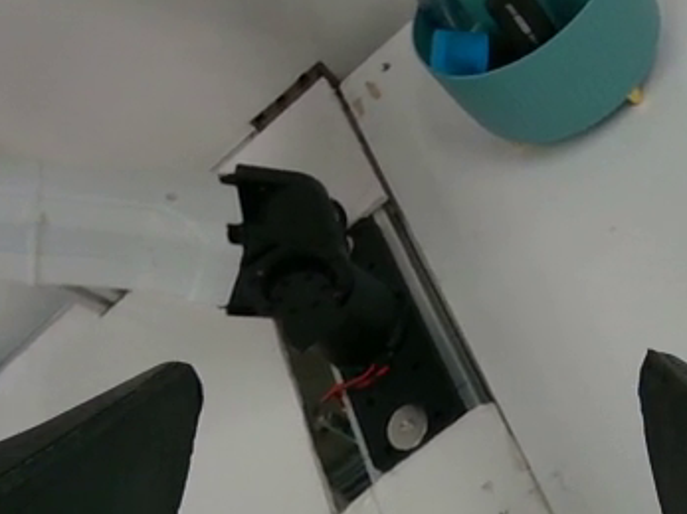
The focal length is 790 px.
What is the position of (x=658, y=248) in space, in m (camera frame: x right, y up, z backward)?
(0.182, 0.005, -0.433)

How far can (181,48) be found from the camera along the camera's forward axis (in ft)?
2.366

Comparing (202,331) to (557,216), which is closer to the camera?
(557,216)

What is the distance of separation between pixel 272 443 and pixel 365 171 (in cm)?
22.6

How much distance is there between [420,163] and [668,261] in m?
0.230

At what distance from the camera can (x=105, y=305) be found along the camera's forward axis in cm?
79.4

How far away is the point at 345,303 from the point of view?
18.91 inches

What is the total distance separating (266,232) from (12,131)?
40.5cm

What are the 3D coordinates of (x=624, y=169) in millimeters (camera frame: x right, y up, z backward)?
(176, 56, -475)

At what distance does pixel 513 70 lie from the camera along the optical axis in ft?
1.451

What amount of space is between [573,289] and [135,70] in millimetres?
456

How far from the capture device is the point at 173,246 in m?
0.430

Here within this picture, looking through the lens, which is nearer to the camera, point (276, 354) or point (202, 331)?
point (276, 354)

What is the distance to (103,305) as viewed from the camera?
0.793m

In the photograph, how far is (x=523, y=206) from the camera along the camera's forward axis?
516mm

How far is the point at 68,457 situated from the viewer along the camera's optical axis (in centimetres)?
10.4

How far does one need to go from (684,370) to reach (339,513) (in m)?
0.409

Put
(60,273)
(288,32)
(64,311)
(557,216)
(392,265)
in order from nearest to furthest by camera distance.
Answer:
(60,273) → (557,216) → (392,265) → (288,32) → (64,311)

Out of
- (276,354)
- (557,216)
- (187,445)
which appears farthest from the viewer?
(276,354)

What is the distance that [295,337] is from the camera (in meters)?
0.480

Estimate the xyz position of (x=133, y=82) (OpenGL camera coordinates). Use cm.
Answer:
(-18.6, 15.7, -73.2)

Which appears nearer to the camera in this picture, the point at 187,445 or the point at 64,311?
the point at 187,445

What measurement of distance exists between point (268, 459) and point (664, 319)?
0.297m
